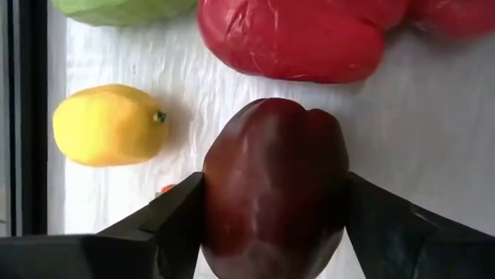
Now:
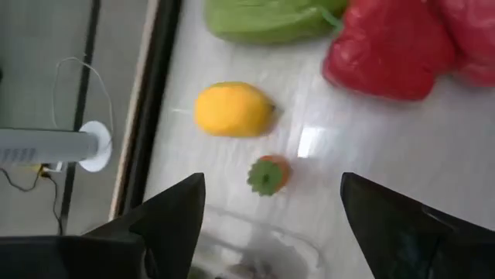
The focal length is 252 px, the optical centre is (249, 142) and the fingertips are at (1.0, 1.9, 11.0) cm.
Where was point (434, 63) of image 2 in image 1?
[379, 9]
